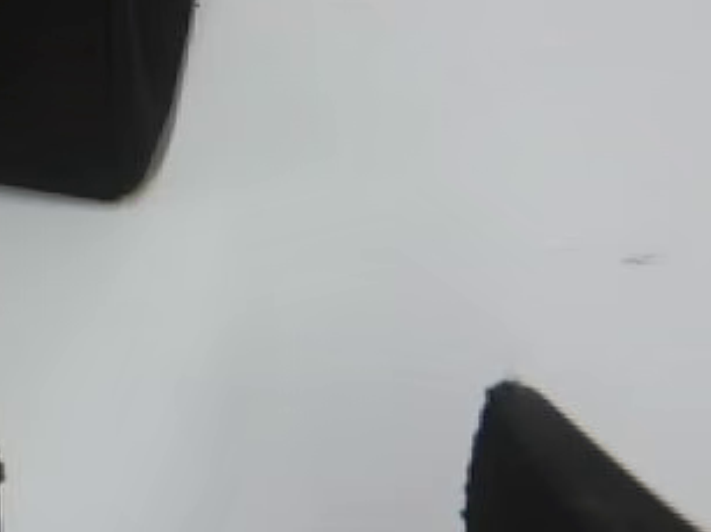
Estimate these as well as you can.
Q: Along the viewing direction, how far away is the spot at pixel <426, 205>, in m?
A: Looks like 0.40 m.
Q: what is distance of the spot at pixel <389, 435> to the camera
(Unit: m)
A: Roughly 0.36 m.
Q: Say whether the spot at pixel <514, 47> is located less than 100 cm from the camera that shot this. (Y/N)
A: Y
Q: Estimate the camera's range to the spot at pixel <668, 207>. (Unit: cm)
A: Somewhere near 42 cm.
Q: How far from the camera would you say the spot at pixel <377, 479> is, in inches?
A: The spot at pixel <377, 479> sits about 14 in away.
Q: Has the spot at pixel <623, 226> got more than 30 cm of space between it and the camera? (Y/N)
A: Y
